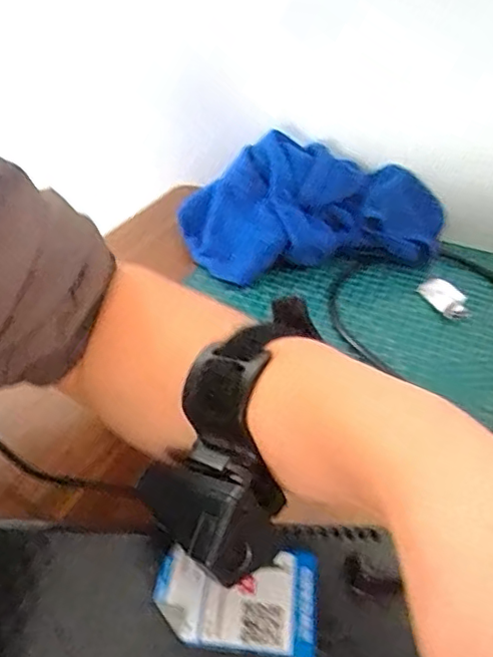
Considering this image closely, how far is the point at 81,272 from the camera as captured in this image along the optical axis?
284 mm

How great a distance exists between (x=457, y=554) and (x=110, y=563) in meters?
0.160

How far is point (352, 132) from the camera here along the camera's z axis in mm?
532

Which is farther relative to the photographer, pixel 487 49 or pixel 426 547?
pixel 487 49

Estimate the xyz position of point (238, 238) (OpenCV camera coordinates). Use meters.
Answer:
(-0.007, -0.081, 0.524)

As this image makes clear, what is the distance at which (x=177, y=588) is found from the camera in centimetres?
23.9

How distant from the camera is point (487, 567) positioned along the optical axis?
5.34 inches

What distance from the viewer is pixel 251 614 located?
0.233m

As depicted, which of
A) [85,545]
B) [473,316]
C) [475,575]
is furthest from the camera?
[473,316]

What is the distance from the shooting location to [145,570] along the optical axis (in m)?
0.247

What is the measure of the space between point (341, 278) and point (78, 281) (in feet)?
0.940

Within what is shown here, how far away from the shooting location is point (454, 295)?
47.8cm

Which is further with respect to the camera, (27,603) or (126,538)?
(126,538)

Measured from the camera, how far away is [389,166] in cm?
54.5

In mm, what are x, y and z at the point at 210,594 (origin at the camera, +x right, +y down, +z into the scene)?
(-15, 110, 238)

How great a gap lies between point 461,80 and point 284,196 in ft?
0.567

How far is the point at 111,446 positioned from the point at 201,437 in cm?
15.5

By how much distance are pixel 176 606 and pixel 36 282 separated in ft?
0.504

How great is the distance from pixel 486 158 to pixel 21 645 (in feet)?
1.509

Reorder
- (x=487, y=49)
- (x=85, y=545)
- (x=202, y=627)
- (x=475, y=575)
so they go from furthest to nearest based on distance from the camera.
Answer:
(x=487, y=49) → (x=85, y=545) → (x=202, y=627) → (x=475, y=575)

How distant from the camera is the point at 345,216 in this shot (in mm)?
517

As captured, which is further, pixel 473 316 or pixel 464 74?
pixel 473 316

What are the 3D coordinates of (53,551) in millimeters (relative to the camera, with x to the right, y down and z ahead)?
(-85, 98, 251)
